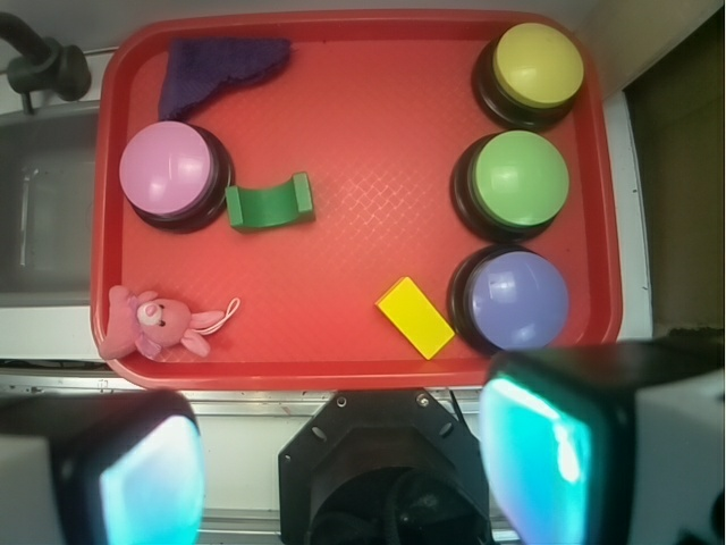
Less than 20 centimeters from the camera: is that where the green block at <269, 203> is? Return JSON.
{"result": false}
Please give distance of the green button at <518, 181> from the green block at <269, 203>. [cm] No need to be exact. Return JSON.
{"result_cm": 18}
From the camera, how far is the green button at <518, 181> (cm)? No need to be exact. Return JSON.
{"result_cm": 26}
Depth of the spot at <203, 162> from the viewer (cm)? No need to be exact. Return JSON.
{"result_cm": 27}
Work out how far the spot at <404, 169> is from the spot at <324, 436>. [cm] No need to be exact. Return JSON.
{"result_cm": 21}
